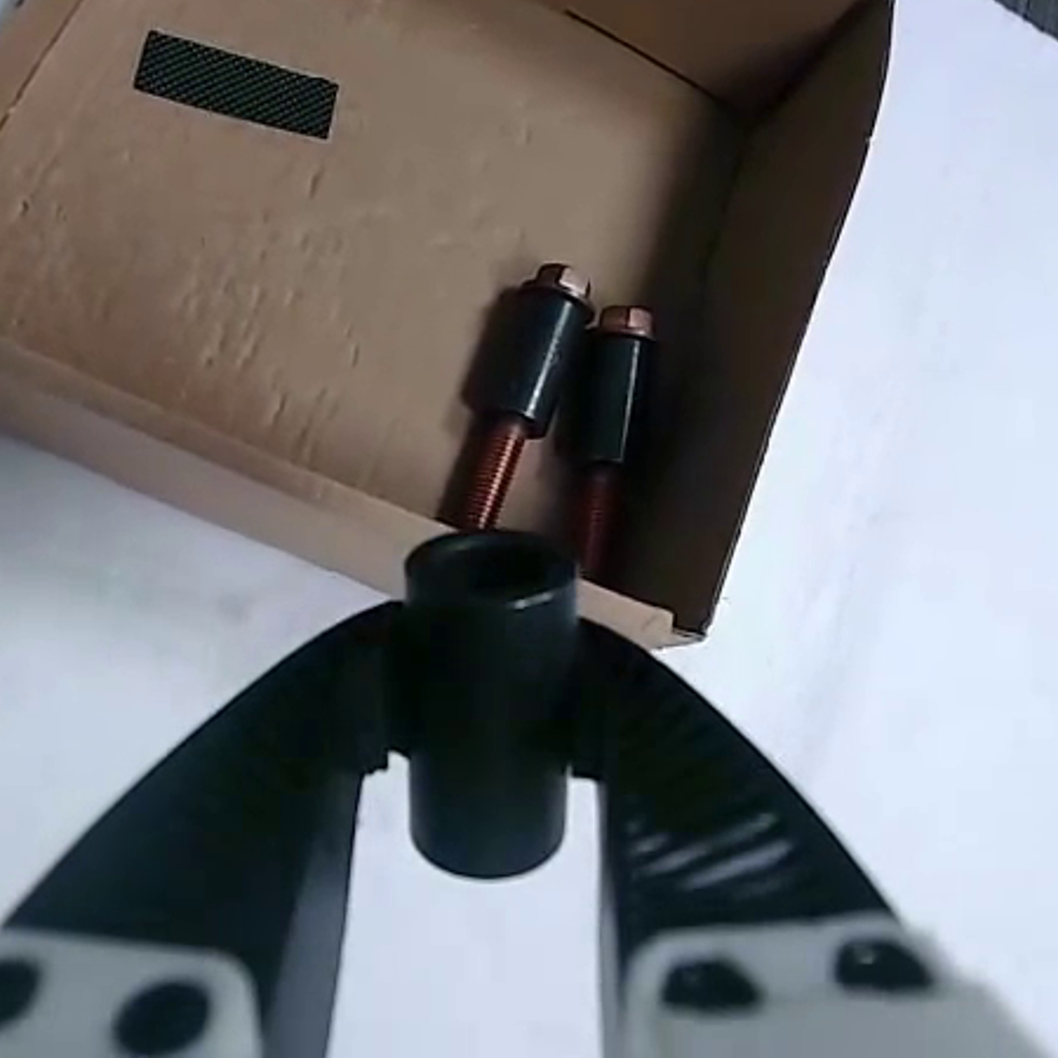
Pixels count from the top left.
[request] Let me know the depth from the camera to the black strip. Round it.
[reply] Around 28 cm
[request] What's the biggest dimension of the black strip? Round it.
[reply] Around 5 cm
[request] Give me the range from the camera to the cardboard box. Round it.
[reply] Around 25 cm
